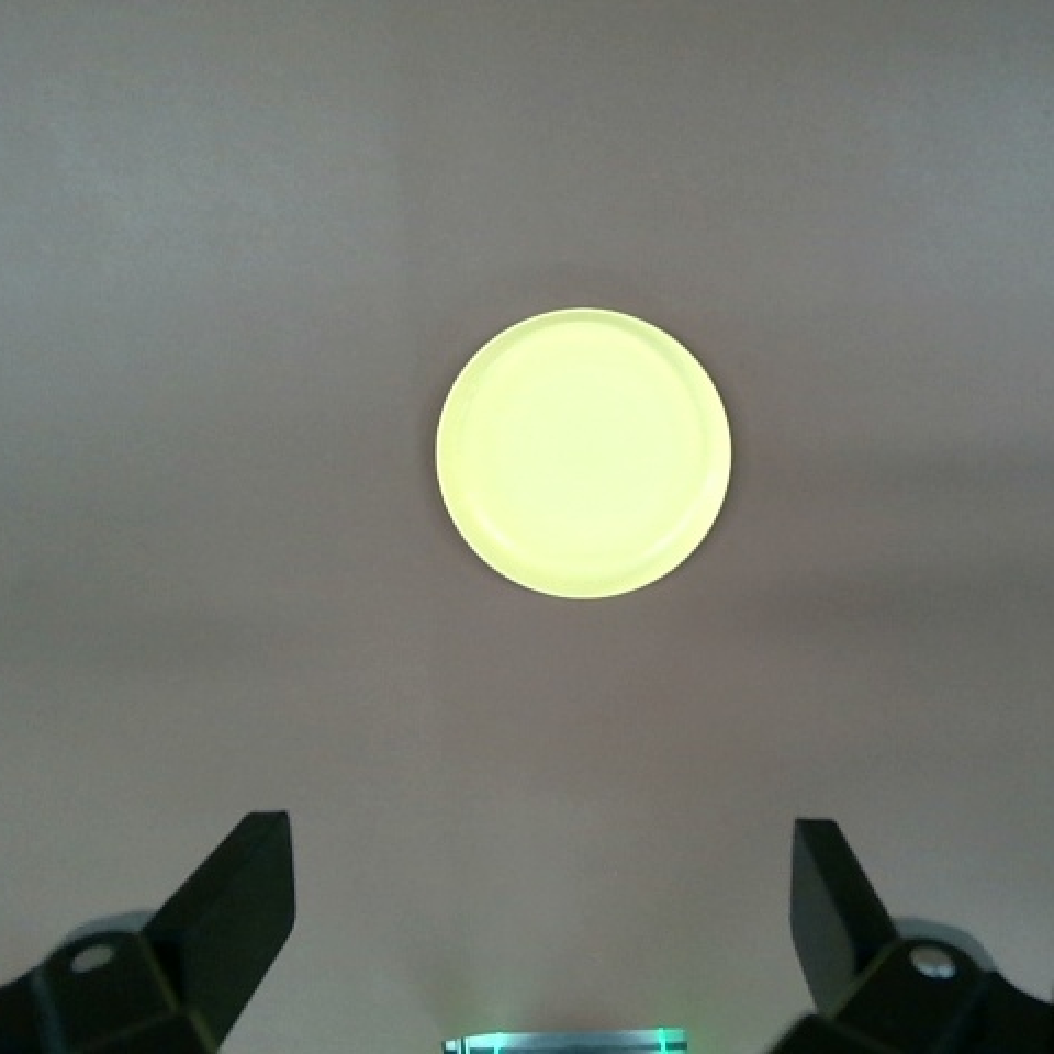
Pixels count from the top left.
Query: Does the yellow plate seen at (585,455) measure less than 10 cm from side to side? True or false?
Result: false
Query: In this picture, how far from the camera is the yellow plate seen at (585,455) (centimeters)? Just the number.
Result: 55.0
